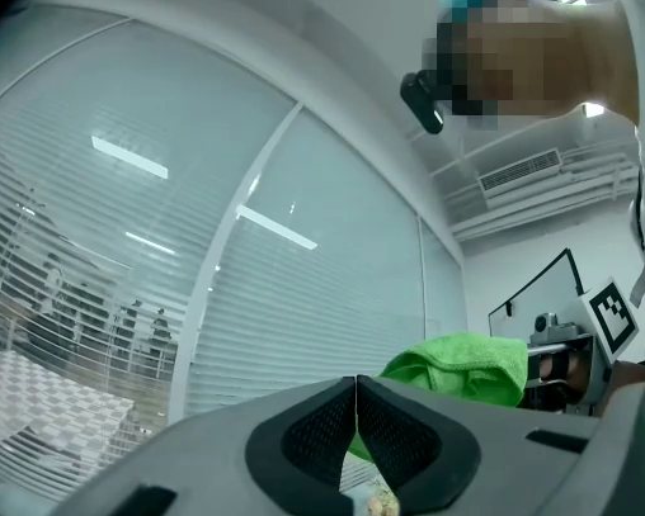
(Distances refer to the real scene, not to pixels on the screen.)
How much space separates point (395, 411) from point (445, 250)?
1.908m

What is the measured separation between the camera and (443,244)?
1.571 metres

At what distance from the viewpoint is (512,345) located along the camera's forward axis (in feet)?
0.328

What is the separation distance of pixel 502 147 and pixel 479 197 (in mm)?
614

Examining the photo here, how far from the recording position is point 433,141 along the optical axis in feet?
5.421

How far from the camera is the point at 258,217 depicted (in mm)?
577

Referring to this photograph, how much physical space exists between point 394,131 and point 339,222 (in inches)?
56.52

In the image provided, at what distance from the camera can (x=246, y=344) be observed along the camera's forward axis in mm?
446

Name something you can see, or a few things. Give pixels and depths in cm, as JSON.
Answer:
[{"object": "cloth", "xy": [462, 363], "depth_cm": 10.0}]

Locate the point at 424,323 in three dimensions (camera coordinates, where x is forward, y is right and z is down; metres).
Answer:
(1.005, 0.612, 0.392)

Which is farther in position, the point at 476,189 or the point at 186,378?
the point at 476,189

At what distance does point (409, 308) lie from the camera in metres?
0.931

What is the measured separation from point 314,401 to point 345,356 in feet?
2.003

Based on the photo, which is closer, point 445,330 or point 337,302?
point 337,302

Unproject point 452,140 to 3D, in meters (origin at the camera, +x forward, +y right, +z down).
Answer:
(1.556, 1.268, -1.254)

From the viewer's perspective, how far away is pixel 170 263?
39.7cm

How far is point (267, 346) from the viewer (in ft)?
1.553

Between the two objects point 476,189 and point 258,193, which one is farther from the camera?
point 476,189
